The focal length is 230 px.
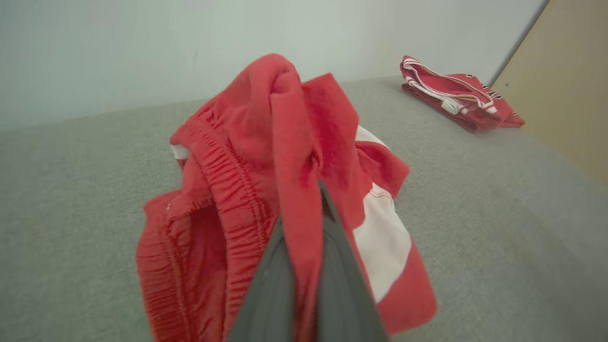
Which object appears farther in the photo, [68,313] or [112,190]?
[112,190]

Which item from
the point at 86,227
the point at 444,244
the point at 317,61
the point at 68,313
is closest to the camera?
the point at 68,313

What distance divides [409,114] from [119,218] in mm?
341

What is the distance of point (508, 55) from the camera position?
35.83 inches

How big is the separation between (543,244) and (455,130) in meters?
0.17

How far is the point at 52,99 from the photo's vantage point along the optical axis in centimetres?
32.3

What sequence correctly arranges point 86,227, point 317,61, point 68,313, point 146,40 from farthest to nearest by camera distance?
point 317,61
point 146,40
point 86,227
point 68,313

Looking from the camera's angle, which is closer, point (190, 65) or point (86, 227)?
point (86, 227)

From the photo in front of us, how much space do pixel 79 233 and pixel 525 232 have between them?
0.35 m

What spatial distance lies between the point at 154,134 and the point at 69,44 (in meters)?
0.25

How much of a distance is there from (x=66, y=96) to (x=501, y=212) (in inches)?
22.90

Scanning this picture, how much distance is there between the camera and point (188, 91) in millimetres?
419

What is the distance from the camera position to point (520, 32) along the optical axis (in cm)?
84.4

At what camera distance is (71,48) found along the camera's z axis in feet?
0.99

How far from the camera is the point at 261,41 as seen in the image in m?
0.43

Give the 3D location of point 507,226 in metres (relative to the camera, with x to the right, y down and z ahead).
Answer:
(0.187, 0.042, 0.211)

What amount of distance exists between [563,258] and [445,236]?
0.436 ft

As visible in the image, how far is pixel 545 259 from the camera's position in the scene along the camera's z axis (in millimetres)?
198

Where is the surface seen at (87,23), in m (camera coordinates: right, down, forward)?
(-0.295, -0.212, 0.294)

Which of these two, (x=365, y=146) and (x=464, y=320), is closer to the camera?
(x=464, y=320)

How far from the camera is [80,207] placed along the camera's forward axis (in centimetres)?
14.3

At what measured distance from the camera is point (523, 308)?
16.2 cm

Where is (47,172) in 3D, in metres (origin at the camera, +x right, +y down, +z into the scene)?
(-0.185, -0.006, 0.157)
